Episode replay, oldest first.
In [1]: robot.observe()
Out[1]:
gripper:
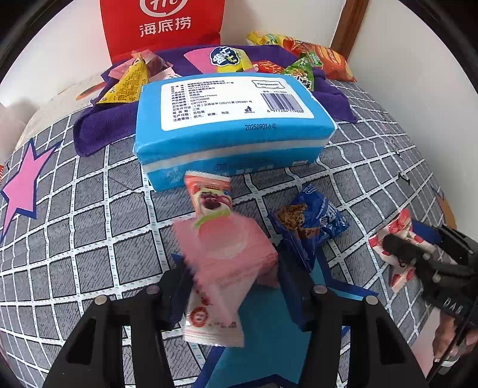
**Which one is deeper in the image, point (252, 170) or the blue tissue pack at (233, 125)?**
point (252, 170)

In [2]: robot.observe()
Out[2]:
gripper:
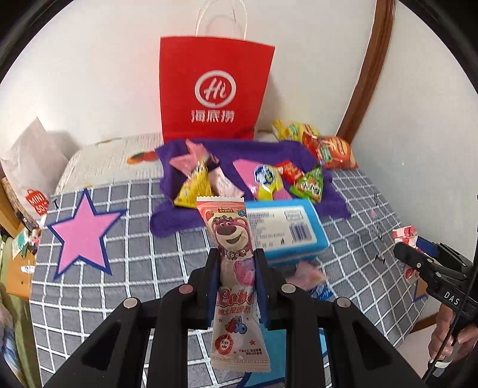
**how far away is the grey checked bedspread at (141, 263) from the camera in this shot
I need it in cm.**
23.2 centimeters

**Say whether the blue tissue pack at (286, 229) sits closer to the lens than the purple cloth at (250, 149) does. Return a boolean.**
true

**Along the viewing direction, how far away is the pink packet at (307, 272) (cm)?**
23.2 centimeters

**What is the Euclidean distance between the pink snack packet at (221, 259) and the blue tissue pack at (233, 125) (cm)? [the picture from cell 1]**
8.1 centimeters

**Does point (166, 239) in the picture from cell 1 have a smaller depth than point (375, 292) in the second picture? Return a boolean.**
true

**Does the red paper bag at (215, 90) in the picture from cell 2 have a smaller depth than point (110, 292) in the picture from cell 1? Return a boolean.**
false

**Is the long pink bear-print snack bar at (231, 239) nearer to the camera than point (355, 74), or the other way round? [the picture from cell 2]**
the long pink bear-print snack bar at (231, 239)

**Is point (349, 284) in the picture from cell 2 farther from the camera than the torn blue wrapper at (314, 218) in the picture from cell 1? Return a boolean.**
true

